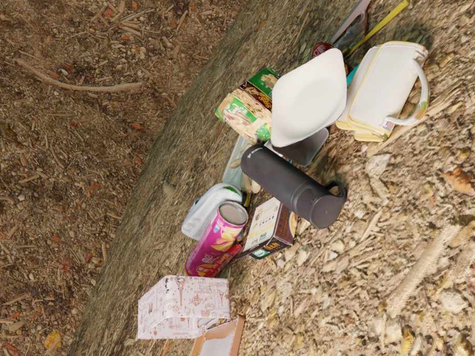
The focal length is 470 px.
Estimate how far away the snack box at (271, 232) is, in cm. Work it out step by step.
Edge pixels: (278, 200), (255, 258)
True size across the line of sight ~ 11.8 cm
Size in the image = sqrt((278 - 255)**2 + (258 - 200)**2) = 62 px
Depth = focal length * true size / size in the image = 470 * 11.8 / 62 = 89.5 cm
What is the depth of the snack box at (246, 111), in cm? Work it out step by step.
Edge pixels: (279, 76), (235, 130)
True size across the line of sight ~ 14.0 cm
Size in the image = sqrt((279 - 235)**2 + (130 - 76)**2) = 70 px
Depth = focal length * true size / size in the image = 470 * 14.0 / 70 = 94.0 cm
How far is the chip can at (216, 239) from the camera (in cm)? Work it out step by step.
Edge pixels: (238, 202), (196, 276)
True size across the line of sight ~ 18.9 cm
Size in the image = sqrt((238 - 196)**2 + (276 - 202)**2) = 85 px
Depth = focal length * true size / size in the image = 470 * 18.9 / 85 = 104.5 cm
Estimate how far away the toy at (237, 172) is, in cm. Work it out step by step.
Edge pixels: (242, 137), (242, 191)
True size across the line of sight ~ 13.3 cm
Size in the image = 191 - 137 = 54 px
Depth = focal length * true size / size in the image = 470 * 13.3 / 54 = 115.8 cm
